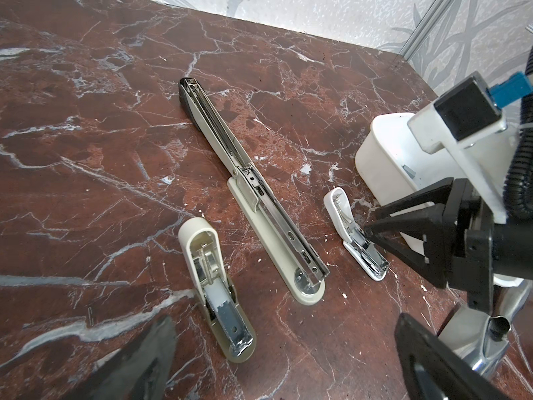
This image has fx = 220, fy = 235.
Q1. quick check: gripper to the left of the long beige stapler located at (259, 204)? True or false?
A1. false

Q2. Left or right in the image: which way should the shiny metal trowel located at (477, 332) be moved to line up with the gripper?
A2. left

Q3. To drag the long beige stapler located at (259, 204) across to the shiny metal trowel located at (477, 332), does it go up or down in the image?
A3. down

Q4. Would a 4.1 cm advance of the gripper leave its fingertips short of the spot where they're even with the shiny metal trowel located at (477, 332)? True or false?
A4. true

